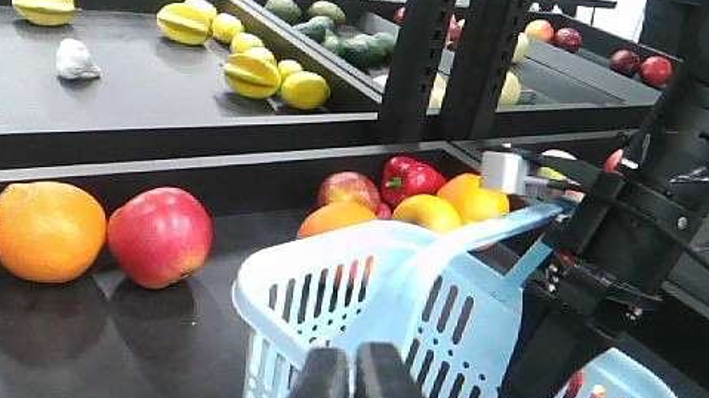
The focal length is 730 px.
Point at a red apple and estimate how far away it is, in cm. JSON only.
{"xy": [160, 231], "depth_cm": 66.8}
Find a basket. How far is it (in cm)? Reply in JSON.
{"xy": [391, 280], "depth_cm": 38.8}
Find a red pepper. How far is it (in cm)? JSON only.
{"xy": [407, 176], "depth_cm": 94.2}
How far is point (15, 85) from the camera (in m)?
1.066
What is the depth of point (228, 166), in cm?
83.4
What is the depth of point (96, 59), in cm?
123.3
